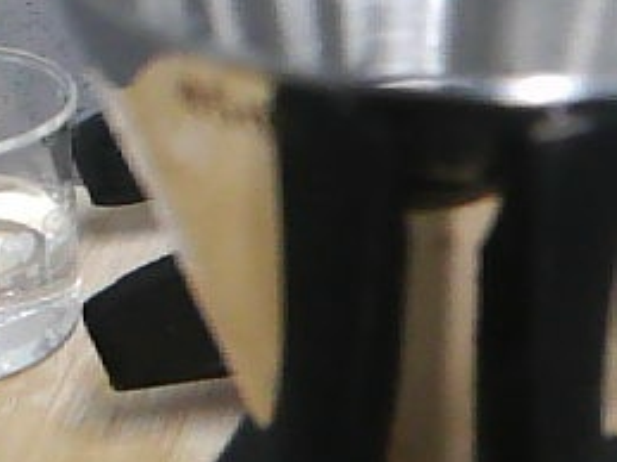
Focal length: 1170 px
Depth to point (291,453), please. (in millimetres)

80 millimetres

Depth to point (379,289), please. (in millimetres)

66 millimetres

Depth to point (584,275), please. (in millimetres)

66 millimetres

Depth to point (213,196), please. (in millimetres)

70 millimetres

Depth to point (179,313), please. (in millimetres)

241 millimetres

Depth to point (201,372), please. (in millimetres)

250 millimetres

